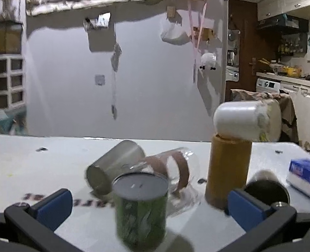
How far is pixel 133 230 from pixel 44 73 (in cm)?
117.5

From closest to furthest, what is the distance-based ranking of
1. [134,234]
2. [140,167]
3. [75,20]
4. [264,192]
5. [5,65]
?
[134,234], [264,192], [140,167], [5,65], [75,20]

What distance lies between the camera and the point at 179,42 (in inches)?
45.93

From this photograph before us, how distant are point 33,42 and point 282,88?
7.855 feet

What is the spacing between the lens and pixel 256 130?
31.4 centimetres

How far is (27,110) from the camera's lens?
1.255 m

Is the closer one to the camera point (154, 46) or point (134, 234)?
point (134, 234)

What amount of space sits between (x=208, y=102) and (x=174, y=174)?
0.916 metres

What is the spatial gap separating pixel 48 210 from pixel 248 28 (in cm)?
347.0

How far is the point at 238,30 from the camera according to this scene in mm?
3006

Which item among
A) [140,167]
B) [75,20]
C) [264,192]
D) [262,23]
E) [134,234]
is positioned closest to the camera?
[134,234]

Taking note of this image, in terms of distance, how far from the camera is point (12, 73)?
1073mm

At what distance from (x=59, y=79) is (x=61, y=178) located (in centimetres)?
90.7

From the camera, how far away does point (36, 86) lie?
1226 millimetres

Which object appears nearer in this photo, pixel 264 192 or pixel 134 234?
pixel 134 234

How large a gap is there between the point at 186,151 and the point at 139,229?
0.188 metres

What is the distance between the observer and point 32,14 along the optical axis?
1.090 meters

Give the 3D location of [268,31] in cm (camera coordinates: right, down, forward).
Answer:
(156.6, -131.2, 291.9)

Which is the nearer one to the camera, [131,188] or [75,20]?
[131,188]

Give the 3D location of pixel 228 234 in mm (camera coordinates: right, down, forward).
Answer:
(104, 152, 306)

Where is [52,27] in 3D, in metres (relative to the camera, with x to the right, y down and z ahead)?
(-0.545, -0.530, 1.144)

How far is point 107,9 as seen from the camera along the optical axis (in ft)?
3.679

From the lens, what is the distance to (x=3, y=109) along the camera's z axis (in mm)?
1036
